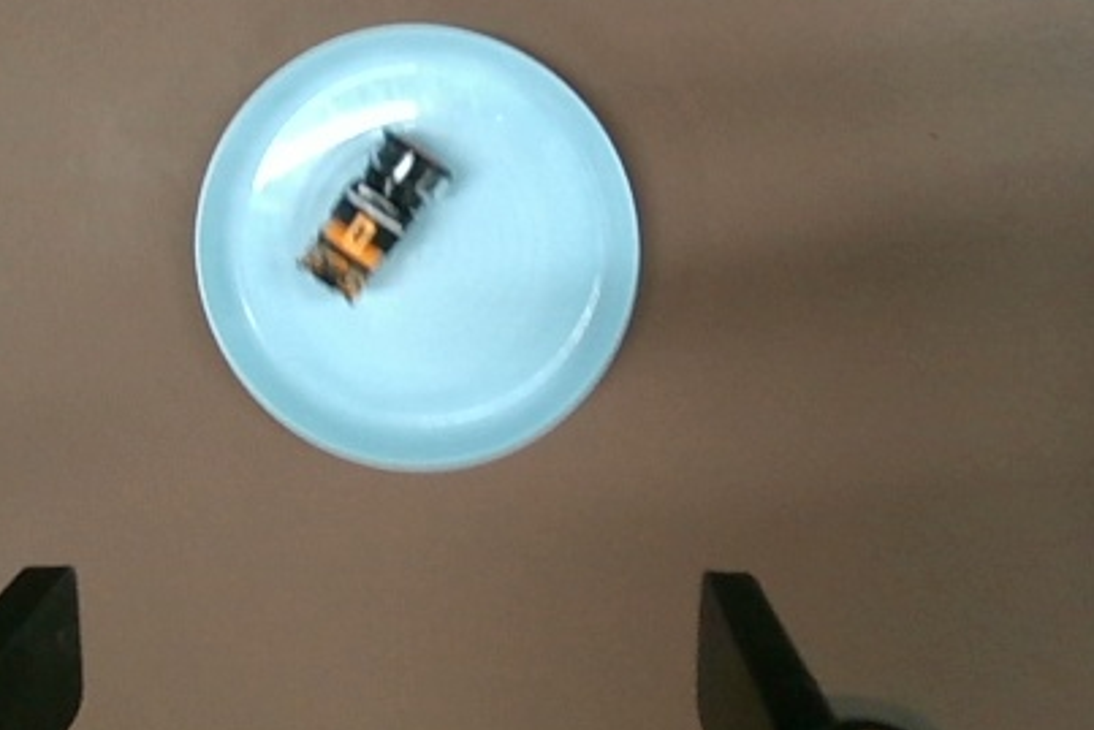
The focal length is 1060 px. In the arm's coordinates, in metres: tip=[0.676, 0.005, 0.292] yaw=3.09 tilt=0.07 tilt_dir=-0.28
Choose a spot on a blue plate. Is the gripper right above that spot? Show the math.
Blue plate: pixel (492, 316)
Where the gripper would land: (481, 326)
Error right in the picture ~ 0.005 m
Error up in the picture ~ 0.004 m
Picture right, in the arm's axes = (cos(yaw), sin(yaw)) = (cos(3.09), sin(3.09)) = (-0.999, 0.052)
Picture up, in the arm's axes = (-sin(yaw), cos(yaw)) = (-0.052, -0.999)
Move = error right * picture right + error up * picture up = 0.005 * (-0.999, 0.052) + 0.004 * (-0.052, -0.999) = (-0.005, -0.004) m
Target = tip + move = (0.676, 0.005) + (-0.005, -0.004) = (0.671, 0.001) m
Distance to move = sqrt((-0.005)**2 + (-0.004)**2) = 0.006 m
Lined up (within 0.02 m)? 0.006 < 0.02, so yes
